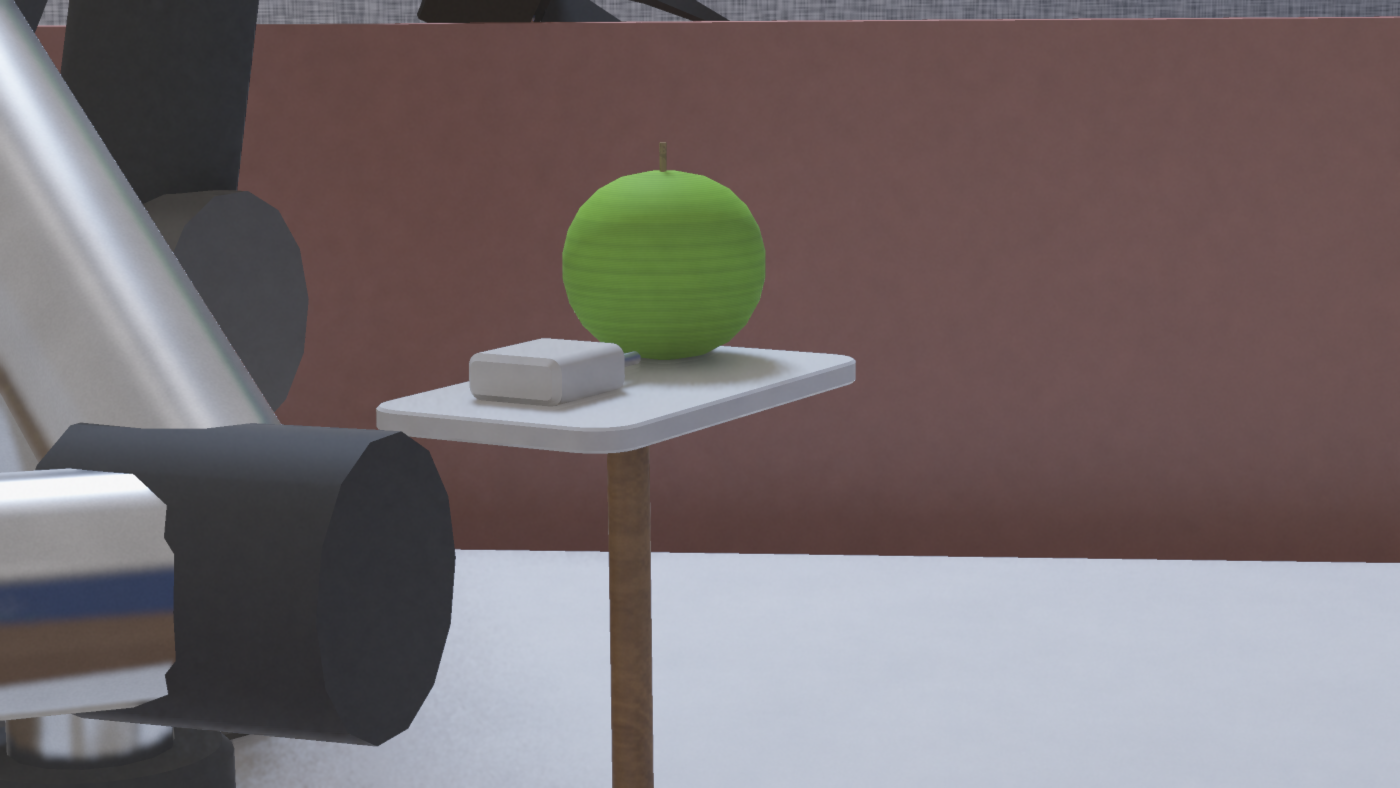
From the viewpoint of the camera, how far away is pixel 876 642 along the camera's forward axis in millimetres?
1299

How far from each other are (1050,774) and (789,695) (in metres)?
0.15

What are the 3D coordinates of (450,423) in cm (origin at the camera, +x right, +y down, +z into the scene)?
(-7.8, 0.9, 88.4)

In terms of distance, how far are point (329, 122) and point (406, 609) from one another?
2.948 feet

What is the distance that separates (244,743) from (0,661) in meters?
0.49

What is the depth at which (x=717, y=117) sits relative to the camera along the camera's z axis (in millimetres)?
1546

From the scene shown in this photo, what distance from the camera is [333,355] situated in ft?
5.22

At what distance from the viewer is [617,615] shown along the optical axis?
95.7 cm

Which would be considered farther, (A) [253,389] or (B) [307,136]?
(B) [307,136]

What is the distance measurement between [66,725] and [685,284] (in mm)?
266

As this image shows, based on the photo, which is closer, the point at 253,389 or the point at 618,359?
the point at 253,389

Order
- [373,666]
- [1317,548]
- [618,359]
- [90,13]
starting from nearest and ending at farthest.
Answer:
[373,666] → [618,359] → [90,13] → [1317,548]

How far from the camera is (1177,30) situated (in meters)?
1.51

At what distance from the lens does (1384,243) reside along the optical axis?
1.52 meters

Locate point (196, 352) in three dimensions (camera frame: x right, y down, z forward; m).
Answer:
(-0.129, -0.011, 0.726)

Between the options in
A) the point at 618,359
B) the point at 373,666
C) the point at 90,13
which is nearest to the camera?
the point at 373,666

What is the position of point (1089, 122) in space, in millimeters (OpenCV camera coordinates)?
(210, -146, 1524)

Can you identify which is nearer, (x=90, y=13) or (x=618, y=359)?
(x=618, y=359)

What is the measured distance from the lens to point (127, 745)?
99.5cm

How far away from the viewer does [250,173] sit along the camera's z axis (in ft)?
5.18

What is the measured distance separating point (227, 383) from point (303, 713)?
3.71 inches

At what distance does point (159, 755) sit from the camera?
39.63 inches

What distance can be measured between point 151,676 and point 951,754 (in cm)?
50.4
